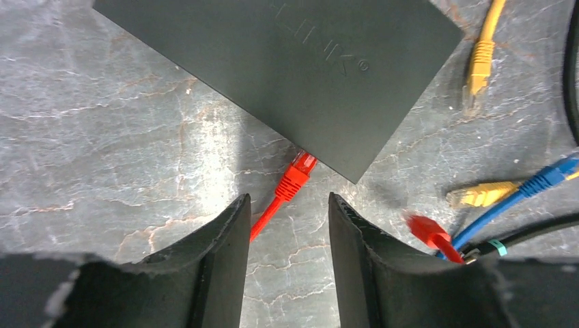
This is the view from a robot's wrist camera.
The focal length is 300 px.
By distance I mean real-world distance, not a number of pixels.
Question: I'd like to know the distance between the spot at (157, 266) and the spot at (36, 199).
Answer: Around 16.8 cm

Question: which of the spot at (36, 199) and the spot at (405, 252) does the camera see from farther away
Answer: The spot at (36, 199)

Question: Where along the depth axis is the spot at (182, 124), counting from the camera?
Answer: Around 17.6 cm

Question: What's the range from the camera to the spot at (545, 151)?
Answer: Around 20.1 cm

